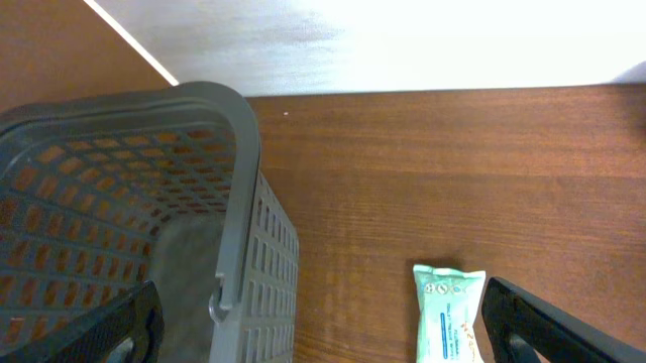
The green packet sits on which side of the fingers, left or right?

Right

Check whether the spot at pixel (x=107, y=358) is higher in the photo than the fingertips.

No

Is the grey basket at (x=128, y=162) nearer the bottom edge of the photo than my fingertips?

No

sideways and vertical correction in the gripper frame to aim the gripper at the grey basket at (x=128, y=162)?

0.222 meters left and 0.070 meters down

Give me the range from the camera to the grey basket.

0.368 meters

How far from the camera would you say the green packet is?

0.396 meters

